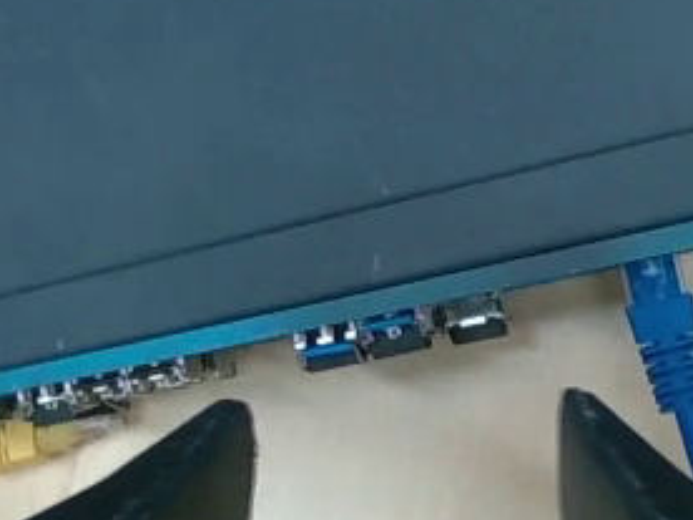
### i need the depth for the plug located at (x=664, y=340)
About 18.9 cm.

### i need the depth for the point at (x=350, y=270)
About 19.9 cm.

### i need the depth for the point at (x=581, y=247)
About 18.4 cm.

### i need the depth for the point at (x=352, y=511)
About 23.9 cm.

### i need the depth for the point at (x=503, y=91)
About 19.1 cm.

### i need the depth for the point at (x=69, y=357)
About 21.9 cm.

### Quick one: depth of the point at (x=443, y=518)?
About 23.1 cm.

